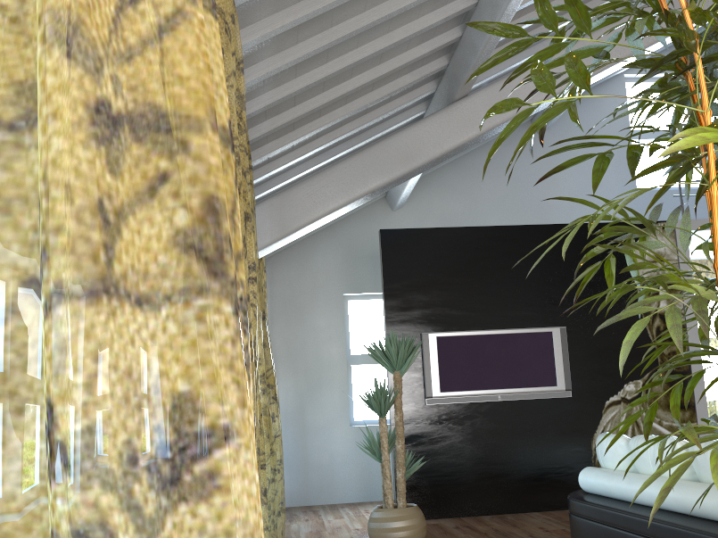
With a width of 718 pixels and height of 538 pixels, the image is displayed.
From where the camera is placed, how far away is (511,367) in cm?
710

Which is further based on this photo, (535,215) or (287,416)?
(535,215)

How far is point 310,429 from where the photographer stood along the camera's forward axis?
8520mm

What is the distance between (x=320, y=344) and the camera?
343 inches

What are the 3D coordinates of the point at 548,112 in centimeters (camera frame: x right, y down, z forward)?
(34, -28, 141)

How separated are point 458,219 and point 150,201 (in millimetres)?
5909

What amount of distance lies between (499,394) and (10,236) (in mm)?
8925

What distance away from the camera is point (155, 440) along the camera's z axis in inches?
466

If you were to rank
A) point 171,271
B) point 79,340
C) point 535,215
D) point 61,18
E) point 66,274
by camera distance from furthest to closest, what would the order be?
point 171,271 → point 79,340 → point 61,18 → point 66,274 → point 535,215

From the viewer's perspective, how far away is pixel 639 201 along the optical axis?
9.36m

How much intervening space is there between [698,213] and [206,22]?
8.31m

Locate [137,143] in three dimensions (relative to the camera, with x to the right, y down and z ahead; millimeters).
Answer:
(-3569, -2027, 12829)

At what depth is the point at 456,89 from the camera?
572 cm

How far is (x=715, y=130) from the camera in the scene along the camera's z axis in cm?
116

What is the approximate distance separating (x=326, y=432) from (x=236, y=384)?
115 inches

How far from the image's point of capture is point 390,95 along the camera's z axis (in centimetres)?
562

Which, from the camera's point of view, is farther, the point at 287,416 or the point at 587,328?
the point at 287,416

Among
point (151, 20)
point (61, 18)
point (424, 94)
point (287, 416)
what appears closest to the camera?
point (424, 94)

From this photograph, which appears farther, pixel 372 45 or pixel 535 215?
pixel 535 215

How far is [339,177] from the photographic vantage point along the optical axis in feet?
18.5

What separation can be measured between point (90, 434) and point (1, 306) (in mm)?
2459

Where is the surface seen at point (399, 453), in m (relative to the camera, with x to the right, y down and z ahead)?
(0.29, 1.33, 5.65)

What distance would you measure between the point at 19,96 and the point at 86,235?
7.78 ft
